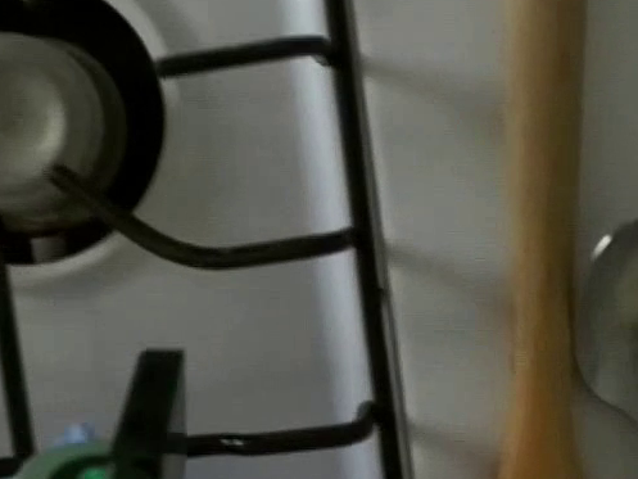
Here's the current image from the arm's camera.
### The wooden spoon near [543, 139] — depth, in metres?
roughly 0.290 m

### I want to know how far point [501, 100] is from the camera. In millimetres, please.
roughly 302 mm

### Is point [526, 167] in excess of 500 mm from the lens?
no

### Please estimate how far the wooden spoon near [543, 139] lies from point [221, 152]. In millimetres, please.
roughly 106 mm

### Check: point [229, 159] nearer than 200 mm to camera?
no

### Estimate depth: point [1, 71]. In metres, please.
roughly 0.313 m

